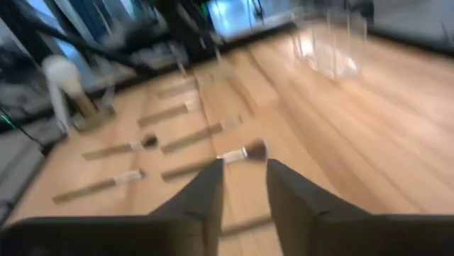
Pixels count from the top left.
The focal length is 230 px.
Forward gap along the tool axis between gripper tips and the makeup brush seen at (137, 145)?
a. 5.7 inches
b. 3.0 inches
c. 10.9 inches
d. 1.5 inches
c
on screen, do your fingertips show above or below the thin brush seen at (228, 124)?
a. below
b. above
a
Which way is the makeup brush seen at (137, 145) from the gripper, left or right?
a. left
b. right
a
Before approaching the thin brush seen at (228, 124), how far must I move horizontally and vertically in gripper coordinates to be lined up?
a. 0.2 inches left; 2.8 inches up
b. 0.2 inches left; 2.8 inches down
b
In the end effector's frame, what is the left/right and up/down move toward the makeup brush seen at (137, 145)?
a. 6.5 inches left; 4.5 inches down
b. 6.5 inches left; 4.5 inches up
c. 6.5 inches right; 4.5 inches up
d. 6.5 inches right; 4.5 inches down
a
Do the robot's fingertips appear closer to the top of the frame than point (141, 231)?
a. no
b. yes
b
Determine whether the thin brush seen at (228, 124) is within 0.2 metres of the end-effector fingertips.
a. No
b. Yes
a
